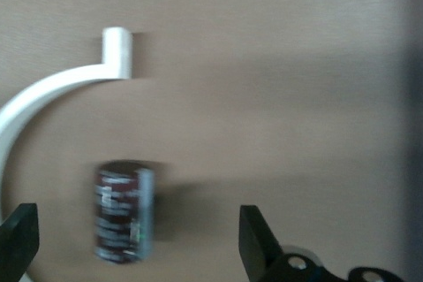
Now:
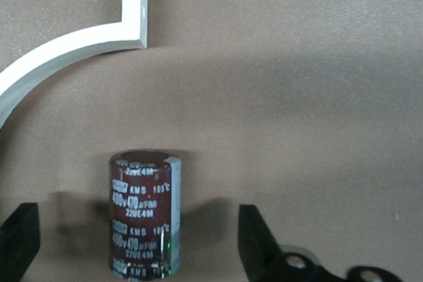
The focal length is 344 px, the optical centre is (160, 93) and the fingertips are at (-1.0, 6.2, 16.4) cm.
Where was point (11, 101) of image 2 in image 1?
[21, 119]
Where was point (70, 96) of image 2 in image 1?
[68, 116]
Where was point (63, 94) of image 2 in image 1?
[62, 114]
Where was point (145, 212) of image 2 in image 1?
[120, 211]
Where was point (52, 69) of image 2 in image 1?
[52, 96]
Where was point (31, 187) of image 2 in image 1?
[38, 186]
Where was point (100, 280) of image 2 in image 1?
[90, 261]
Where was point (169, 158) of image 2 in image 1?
[140, 169]
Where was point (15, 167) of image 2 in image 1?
[25, 170]
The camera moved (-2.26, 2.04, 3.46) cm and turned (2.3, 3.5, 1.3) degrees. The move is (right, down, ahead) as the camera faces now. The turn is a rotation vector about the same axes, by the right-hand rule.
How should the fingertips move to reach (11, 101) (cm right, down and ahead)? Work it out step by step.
Match in image 1: (21, 119)
Lens distortion: small
With the camera's turn undone = (21, 119) rotated by (-2.3, -3.5, -1.3) degrees = (-4, 137)
Parallax in y = 137 - 101 = 36 px
Pixels from centre = 137 - 93 = 44 px
Depth = (focal length * move down - pixels from centre * move ahead) / parallax = (344 * 2.04 - 44 * 3.46) / 36 = (701.76 - 152.24) / 36 = 549.52 / 36 = 15.3 cm
Right of the camera = (x - centre x) * depth / focal length = (11 - 160) * 15.3 / 344 = -6.6 cm
Down from the camera = (y - centre y) * depth / focal length = (101 - 93) * 15.3 / 344 = 0.4 cm
From the fingertips = (right, down, depth) - fingertips = (-6.6, 0.4, 15.3) - (-1.0, 6.2, 16.4) = (-5.6, -5.8, -1.1) cm
Would closing now pinch that exact spot? no
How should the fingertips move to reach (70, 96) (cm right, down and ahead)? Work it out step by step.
Match in image 1: (68, 116)
Lens distortion: small
With the camera's turn undone = (68, 116) rotated by (-2.3, -3.5, -1.3) degrees = (45, 133)
Parallax in y = 133 - 96 = 37 px
Pixels from centre = 133 - 93 = 40 px
Depth = (focal length * move down - pixels from centre * move ahead) / parallax = (344 * 2.04 - 40 * 3.46) / 37 = (701.76 - 138.4) / 37 = 563.36 / 37 = 15.2 cm
Right of the camera = (x - centre x) * depth / focal length = (70 - 160) * 15.2 / 344 = -4.0 cm
Down from the camera = (y - centre y) * depth / focal length = (96 - 93) * 15.2 / 344 = 0.1 cm
From the fingertips = (right, down, depth) - fingertips = (-4.0, 0.1, 15.2) - (-1.0, 6.2, 16.4) = (-3.0, -6.1, -1.2) cm
Would closing now pinch that exact spot? no
